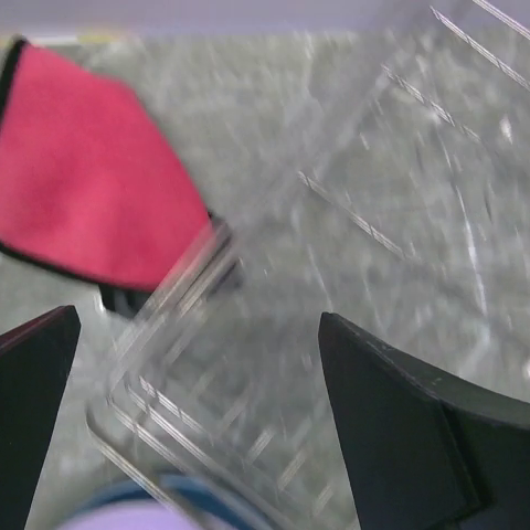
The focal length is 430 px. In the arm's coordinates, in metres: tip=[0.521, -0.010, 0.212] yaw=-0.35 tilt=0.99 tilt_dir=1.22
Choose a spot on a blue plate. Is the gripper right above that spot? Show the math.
Blue plate: pixel (195, 491)
Where the gripper would land: (206, 318)
Offset right in the picture ≈ -0.005 m
Offset up in the picture ≈ -0.122 m
Picture right, in the arm's axes = (cos(yaw), sin(yaw)) = (cos(-0.35), sin(-0.35)) = (0.939, -0.343)
Picture up, in the arm's axes = (-sin(yaw), cos(yaw)) = (0.343, 0.939)
Move = offset right * picture right + offset up * picture up = -0.005 * (0.939, -0.343) + (-0.122) * (0.343, 0.939) = (-0.047, -0.113) m
Target = tip + move = (0.521, -0.010) + (-0.047, -0.113) = (0.474, -0.123) m
Length of the move = sqrt((-0.047)^2 + (-0.113)^2) = 0.122 m
Lined up (within 0.02 m)? 0.122 >= 0.02, so no
